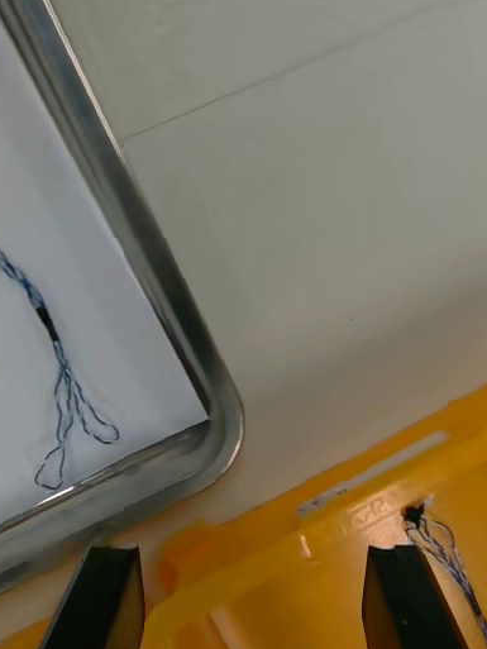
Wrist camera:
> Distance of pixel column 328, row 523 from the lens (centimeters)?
About 23 centimeters.
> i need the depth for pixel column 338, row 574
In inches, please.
About 12 inches.
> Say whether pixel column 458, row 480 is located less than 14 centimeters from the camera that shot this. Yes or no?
No.
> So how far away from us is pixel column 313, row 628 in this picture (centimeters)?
About 31 centimeters.
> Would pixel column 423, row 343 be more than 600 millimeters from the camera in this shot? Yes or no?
No.
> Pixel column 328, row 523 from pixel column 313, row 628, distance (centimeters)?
About 12 centimeters.
